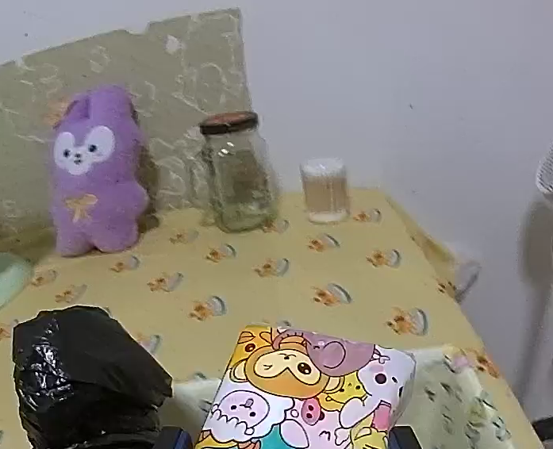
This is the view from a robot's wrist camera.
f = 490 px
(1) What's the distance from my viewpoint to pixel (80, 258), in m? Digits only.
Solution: 0.612
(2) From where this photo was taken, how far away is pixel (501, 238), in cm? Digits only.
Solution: 77.8
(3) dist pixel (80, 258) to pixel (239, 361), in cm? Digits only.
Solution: 54.6
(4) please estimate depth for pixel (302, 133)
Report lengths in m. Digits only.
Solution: 0.695
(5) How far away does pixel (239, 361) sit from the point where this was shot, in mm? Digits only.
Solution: 126
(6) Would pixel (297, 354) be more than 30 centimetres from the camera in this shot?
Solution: no
